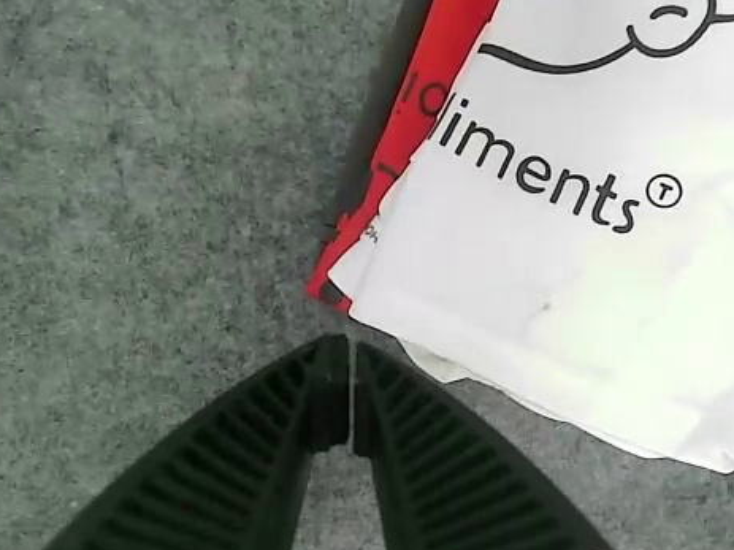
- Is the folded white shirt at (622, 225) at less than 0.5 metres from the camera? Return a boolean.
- true
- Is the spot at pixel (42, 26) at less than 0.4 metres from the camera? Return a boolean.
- true
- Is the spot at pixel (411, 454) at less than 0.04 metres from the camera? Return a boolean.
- false
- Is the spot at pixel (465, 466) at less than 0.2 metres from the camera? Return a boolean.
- true
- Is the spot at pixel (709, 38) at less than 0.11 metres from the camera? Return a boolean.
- false
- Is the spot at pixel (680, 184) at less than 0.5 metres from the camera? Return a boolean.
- true
